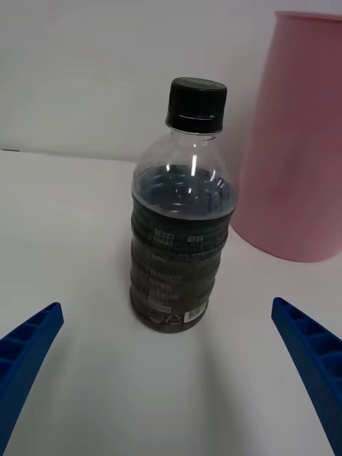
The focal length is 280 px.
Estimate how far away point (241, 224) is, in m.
0.348
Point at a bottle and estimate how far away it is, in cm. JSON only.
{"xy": [182, 206], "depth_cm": 15.7}
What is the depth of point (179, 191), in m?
0.156
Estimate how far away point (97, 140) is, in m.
0.476
